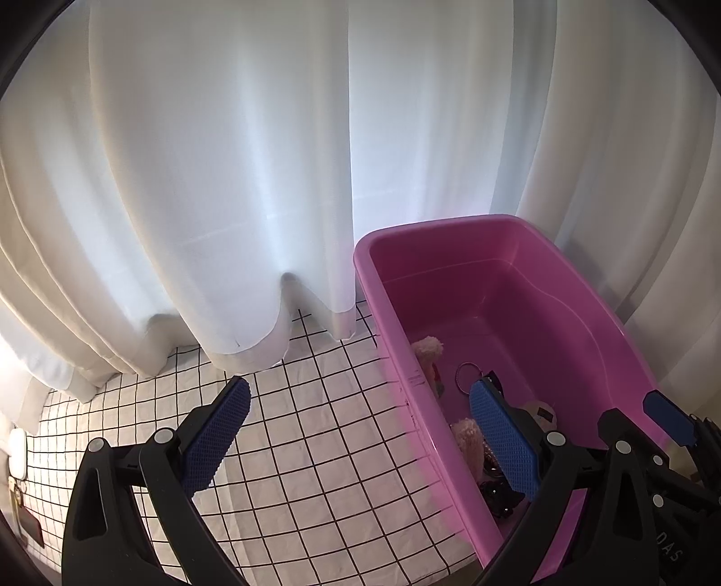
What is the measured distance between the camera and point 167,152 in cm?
14.9

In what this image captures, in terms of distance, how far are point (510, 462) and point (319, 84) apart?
0.257 m

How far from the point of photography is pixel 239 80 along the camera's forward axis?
0.593 ft

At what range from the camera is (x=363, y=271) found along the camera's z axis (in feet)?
0.829

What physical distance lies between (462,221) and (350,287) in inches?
6.34

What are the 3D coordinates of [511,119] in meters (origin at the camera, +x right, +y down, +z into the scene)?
(0.218, -0.261, 0.290)

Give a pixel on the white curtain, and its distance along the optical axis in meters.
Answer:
[225, 180], 0.215 meters

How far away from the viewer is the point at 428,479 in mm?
283

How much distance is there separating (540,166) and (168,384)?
643 mm

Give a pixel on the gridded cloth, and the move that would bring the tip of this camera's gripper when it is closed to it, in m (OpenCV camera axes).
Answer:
[316, 451], offset (-0.055, 0.157, 0.182)

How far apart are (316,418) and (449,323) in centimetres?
25.2

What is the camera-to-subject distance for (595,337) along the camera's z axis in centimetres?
24.3

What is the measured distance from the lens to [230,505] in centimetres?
25.2

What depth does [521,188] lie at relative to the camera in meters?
0.352

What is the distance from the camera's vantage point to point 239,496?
262mm

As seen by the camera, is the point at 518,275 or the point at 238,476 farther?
the point at 518,275

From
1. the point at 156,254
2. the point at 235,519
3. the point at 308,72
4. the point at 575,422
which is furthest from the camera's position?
the point at 575,422

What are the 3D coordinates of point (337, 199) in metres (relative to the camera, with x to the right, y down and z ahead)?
(-0.021, -0.097, 0.251)

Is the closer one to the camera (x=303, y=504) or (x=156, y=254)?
(x=156, y=254)
